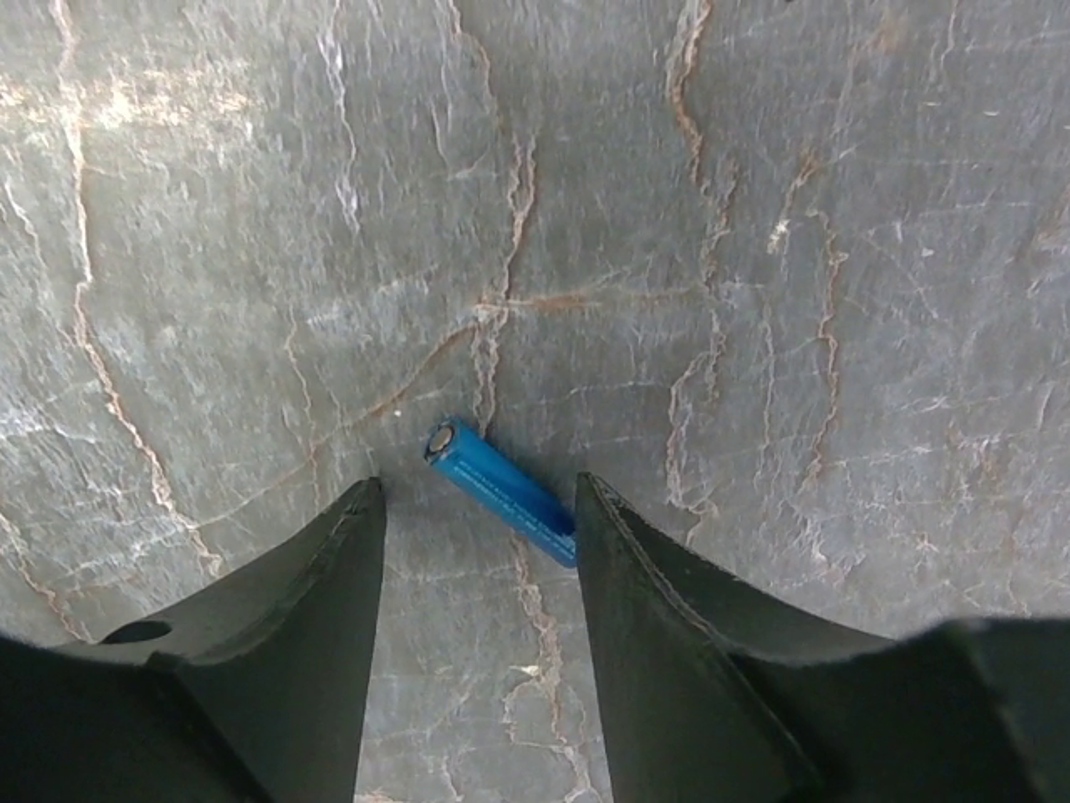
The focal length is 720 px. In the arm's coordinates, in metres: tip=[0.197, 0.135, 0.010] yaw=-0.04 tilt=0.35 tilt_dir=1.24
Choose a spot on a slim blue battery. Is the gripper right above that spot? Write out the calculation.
Slim blue battery: pixel (460, 455)
Spot straight below the gripper: (477, 486)
Gap right in the picture: about -0.004 m
Gap up in the picture: about 0.013 m
Picture right, in the arm's axes = (cos(yaw), sin(yaw)) = (cos(-0.04), sin(-0.04)) = (0.999, -0.040)
Picture up, in the arm's axes = (-sin(yaw), cos(yaw)) = (0.040, 0.999)
Move = gap right * picture right + gap up * picture up = -0.004 * (0.999, -0.040) + 0.013 * (0.040, 0.999) = (-0.003, 0.013) m
Goal = tip + move = (0.197, 0.135) + (-0.003, 0.013) = (0.194, 0.148) m
Length of the move = sqrt((-0.003)^2 + 0.013^2) = 0.013 m
Lined up (within 0.02 m)? 0.013 < 0.02, so yes
